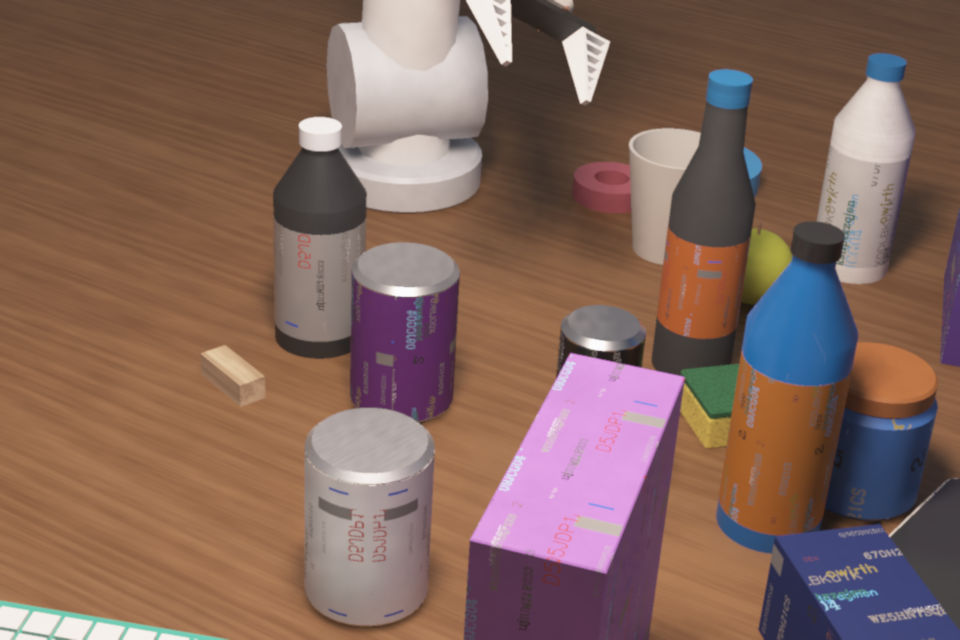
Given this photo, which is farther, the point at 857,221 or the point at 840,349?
the point at 857,221

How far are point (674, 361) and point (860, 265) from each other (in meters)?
0.240

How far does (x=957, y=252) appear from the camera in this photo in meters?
1.257

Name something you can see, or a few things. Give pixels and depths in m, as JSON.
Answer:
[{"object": "block", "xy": [233, 375], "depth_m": 1.127}]

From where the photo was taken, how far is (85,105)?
1.576m

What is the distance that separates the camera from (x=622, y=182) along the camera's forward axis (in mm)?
1464

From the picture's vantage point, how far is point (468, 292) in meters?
1.287

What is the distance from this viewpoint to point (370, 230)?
137.4cm

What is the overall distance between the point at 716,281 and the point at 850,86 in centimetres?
67.8

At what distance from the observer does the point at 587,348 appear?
0.967 m

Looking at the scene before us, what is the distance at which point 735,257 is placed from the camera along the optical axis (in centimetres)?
113.5

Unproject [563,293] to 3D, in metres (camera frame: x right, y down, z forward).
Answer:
(0.068, -0.022, 1.294)

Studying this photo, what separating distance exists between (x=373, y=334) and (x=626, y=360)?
19.5 centimetres

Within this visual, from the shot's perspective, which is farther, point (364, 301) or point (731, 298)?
point (731, 298)

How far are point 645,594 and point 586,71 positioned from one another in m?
0.420

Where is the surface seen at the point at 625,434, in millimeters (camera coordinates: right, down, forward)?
(70, 55, 763)

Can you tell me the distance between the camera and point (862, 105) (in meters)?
1.277

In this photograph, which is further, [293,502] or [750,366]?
[293,502]
